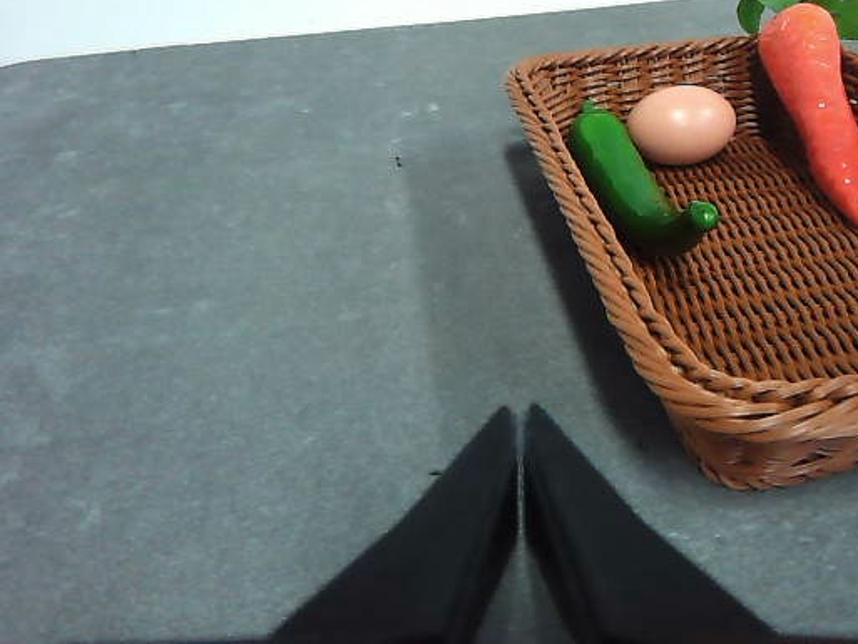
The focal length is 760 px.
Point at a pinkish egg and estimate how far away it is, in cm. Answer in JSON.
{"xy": [681, 124], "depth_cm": 40.5}
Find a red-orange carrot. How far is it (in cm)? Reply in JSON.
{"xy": [800, 37], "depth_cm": 40.7}
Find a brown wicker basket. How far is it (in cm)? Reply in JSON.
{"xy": [806, 347], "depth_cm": 30.2}
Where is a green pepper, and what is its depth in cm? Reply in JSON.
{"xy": [639, 209], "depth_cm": 34.4}
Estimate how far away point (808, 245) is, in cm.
35.9
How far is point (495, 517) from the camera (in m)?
0.093
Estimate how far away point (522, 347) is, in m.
0.325
